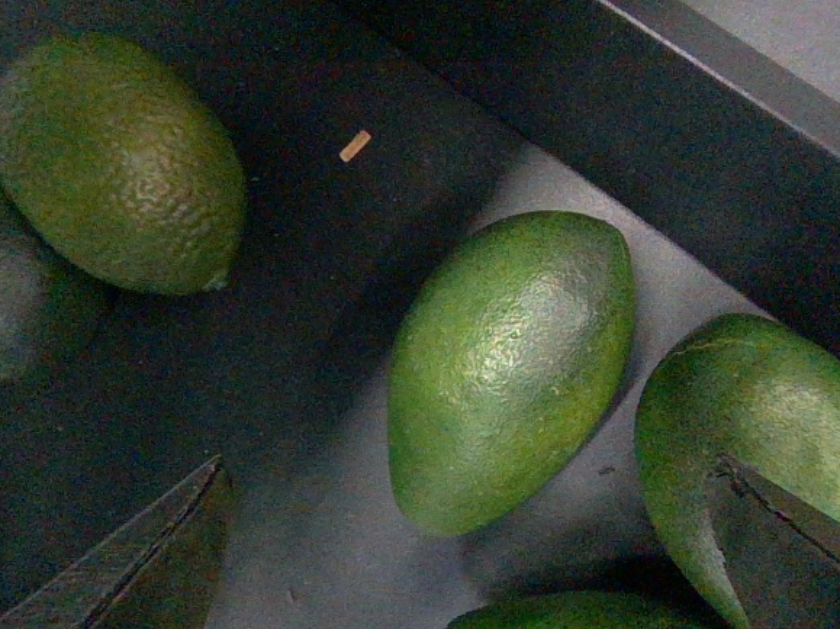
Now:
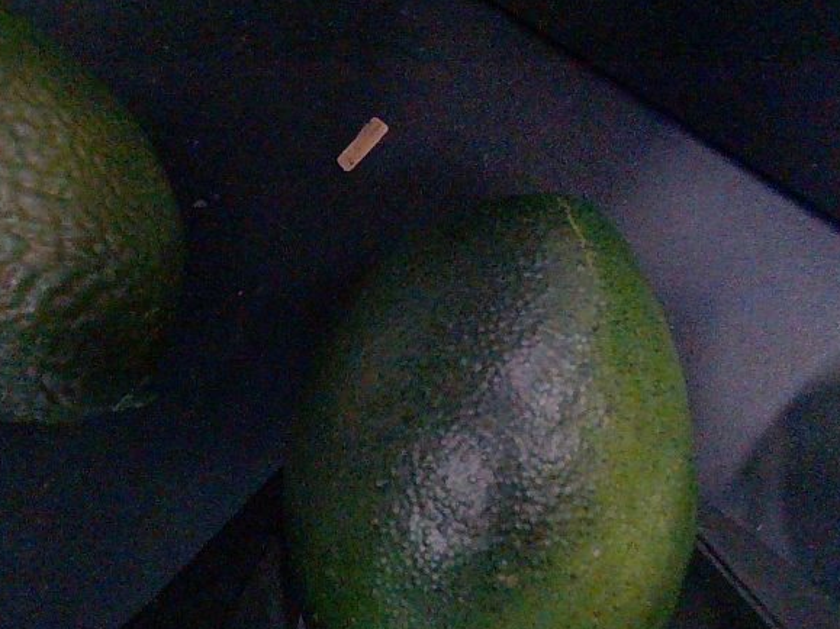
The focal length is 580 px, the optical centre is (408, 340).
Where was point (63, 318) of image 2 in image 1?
[188, 227]
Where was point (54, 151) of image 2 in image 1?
[190, 141]
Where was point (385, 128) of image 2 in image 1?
[368, 137]
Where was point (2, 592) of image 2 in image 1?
[110, 425]
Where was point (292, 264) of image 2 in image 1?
[308, 215]
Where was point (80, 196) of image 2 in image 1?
[200, 165]
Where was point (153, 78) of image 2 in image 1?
[230, 101]
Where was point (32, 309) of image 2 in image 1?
[174, 221]
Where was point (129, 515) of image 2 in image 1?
[198, 371]
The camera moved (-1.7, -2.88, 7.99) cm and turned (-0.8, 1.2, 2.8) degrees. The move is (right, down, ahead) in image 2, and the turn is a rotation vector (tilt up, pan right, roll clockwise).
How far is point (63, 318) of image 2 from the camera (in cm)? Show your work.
Same point in image 1: (188, 227)
Lens distortion: small
Without the rotation = (188, 227) rotated by (0.8, -1.2, -2.8) degrees = (168, 229)
Disparity in x = 168 - 63 = 105 px
Pixels from centre = 168 - 408 = -240 px
Depth = (focal length * move right - pixels from centre * move ahead) / disparity = (580 * (-1.7) - (-240) * 7.99) / 105 = (-986 - (-1917.6)) / 105 = 931.6 / 105 = 8.9 cm
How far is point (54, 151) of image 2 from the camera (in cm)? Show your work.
Same point in image 1: (190, 141)
Lens distortion: small
Without the rotation = (190, 141) rotated by (0.8, -1.2, -2.8) degrees = (165, 142)
Disparity in x = 165 - 54 = 111 px
Pixels from centre = 165 - 408 = -243 px
Depth = (focal length * move right - pixels from centre * move ahead) / disparity = (580 * (-1.7) - (-243) * 7.99) / 111 = (-986 - (-1941.57)) / 111 = 955.57 / 111 = 8.6 cm
